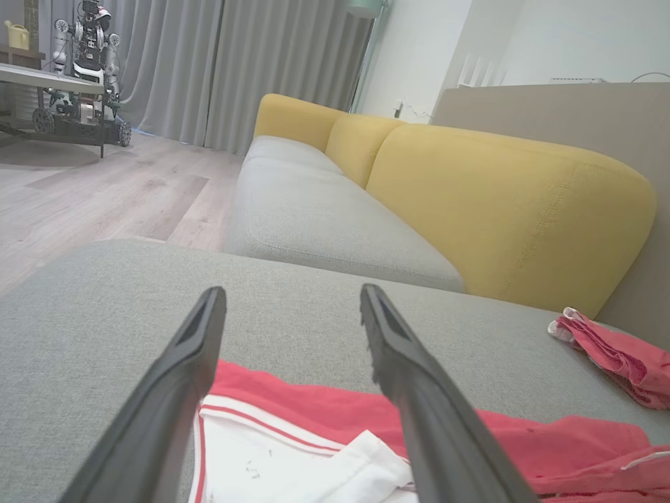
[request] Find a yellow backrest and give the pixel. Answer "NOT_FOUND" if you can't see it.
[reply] (x=507, y=195)
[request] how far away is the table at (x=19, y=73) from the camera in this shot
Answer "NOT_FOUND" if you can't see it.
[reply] ~141.7 cm
